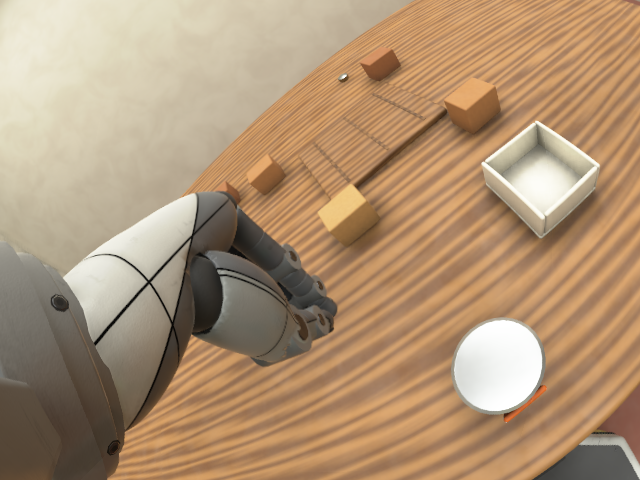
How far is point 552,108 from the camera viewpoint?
0.325m

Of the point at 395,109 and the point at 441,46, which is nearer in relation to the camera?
the point at 395,109

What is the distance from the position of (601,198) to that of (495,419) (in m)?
0.281

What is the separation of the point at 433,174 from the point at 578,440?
15.31 inches

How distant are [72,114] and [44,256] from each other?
2.007 meters

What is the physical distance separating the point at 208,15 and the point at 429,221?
9.398ft

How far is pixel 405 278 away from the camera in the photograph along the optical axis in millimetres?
357

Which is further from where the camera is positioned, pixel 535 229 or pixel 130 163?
pixel 130 163

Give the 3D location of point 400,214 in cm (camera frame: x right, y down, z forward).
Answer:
(11.5, -3.6, 40.9)

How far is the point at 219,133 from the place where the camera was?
2.830m

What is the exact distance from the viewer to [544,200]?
283 millimetres

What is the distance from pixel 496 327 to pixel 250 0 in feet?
10.054

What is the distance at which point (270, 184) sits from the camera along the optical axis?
2.064 feet

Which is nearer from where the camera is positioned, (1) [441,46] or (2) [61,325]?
(2) [61,325]

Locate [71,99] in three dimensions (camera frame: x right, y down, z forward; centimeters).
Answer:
(-242.4, -137.1, 192.5)

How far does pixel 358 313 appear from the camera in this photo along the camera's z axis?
1.219 ft

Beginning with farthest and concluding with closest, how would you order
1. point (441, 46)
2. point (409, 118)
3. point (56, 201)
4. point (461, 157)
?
point (56, 201)
point (441, 46)
point (409, 118)
point (461, 157)

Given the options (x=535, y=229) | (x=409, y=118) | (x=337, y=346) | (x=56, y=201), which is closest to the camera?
(x=535, y=229)

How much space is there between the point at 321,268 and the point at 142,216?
3350 mm

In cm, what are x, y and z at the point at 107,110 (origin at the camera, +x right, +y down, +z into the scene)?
(-208.5, -127.1, 217.9)

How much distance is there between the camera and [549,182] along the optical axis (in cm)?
28.7

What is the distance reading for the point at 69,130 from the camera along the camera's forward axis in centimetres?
209.1

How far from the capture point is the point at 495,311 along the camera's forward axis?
0.272m
